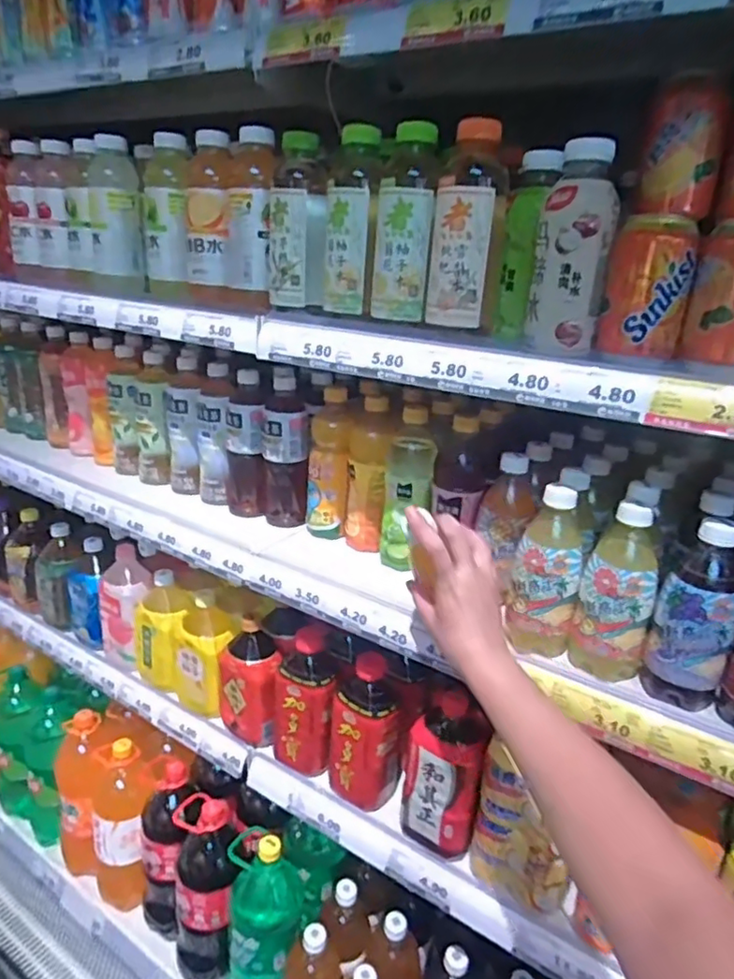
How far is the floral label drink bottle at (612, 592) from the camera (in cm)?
58.6
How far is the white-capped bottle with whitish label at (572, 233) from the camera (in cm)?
52.6
